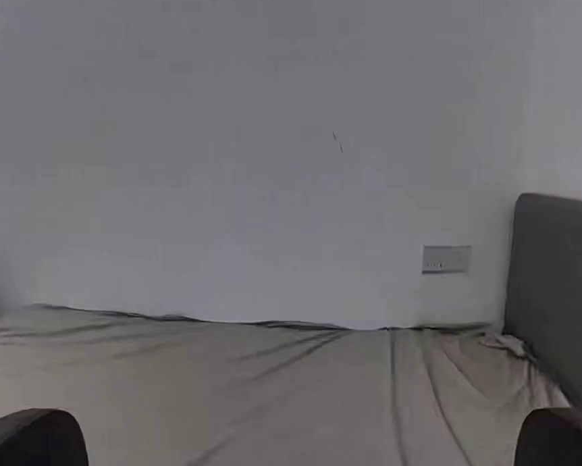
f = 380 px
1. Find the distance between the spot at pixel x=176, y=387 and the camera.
Somewhere near 95 cm.
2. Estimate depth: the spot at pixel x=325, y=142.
Roughly 125 cm.
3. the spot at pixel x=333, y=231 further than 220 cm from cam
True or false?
False
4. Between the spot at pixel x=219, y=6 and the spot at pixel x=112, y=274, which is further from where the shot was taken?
The spot at pixel x=112, y=274.
